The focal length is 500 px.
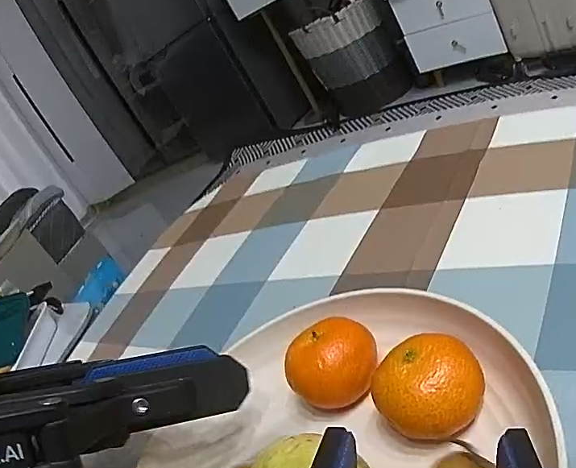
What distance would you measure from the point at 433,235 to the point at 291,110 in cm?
206.8

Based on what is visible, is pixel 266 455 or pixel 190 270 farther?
pixel 190 270

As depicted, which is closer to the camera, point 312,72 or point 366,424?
point 366,424

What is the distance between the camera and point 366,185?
1.257ft

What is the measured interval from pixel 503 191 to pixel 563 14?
4.737 feet

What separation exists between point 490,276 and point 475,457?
0.12 metres

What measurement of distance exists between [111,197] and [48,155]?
650mm

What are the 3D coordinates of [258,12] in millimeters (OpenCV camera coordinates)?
(-177, -938, 1964)

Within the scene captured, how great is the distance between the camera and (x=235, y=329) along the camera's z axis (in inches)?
12.63

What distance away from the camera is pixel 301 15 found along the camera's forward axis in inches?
84.25

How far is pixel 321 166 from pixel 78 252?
1609 millimetres

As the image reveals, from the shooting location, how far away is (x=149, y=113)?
275.9cm

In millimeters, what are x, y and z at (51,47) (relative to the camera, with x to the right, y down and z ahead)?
(-1531, -1185, 2691)

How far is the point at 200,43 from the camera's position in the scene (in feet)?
6.89

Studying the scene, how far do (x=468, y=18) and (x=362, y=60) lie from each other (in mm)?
453

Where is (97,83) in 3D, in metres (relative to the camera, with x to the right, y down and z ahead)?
(-1.185, -0.921, 2.737)

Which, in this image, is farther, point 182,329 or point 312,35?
point 312,35

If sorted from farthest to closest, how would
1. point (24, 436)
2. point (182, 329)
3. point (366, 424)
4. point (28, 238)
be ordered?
point (28, 238) > point (182, 329) > point (366, 424) > point (24, 436)

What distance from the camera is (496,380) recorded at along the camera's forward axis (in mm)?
163

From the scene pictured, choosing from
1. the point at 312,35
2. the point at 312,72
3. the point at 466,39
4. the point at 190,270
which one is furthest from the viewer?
the point at 312,72

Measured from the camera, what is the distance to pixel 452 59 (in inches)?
65.22

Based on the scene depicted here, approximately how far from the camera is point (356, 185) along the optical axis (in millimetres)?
392

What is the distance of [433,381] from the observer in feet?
0.52
